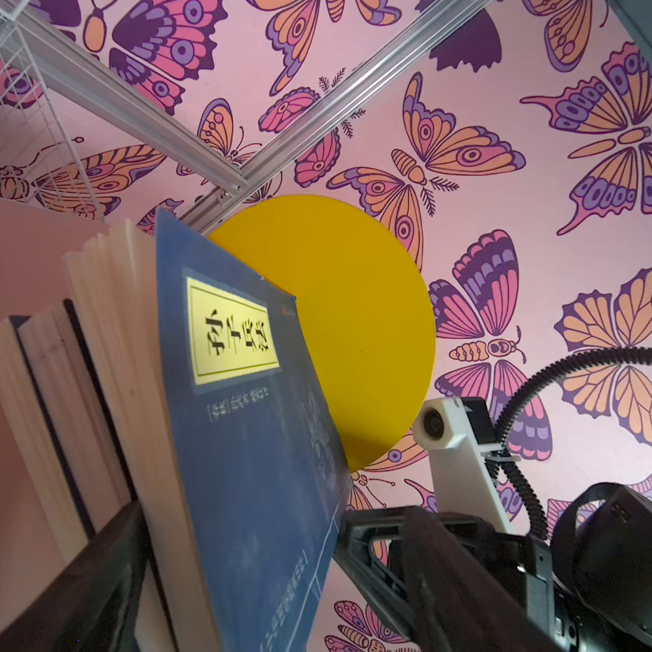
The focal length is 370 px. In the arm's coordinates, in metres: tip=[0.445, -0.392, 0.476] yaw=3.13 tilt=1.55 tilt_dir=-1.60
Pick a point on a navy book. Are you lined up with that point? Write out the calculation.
Navy book: pixel (262, 467)
Going straight down, the gripper lands at: (237, 545)
Error right in the image ≈ 0.009 m
Error up in the image ≈ 0.031 m
Image right, in the arm's axes = (cos(yaw), sin(yaw)) = (cos(3.13), sin(3.13)) = (-1.000, 0.012)
Image up, in the arm's axes = (-sin(yaw), cos(yaw)) = (-0.012, -1.000)
Move = error right × image right + error up × image up = 0.009 × (-1.000, 0.012) + 0.031 × (-0.012, -1.000) = (-0.009, -0.031) m
New position = tip + move = (0.445, -0.392) + (-0.009, -0.031) = (0.436, -0.423) m
Distance to move = √((-0.009)² + (-0.031)²) = 0.032 m
Lined up (within 0.02 m)? 0.032 ≥ 0.02, so no
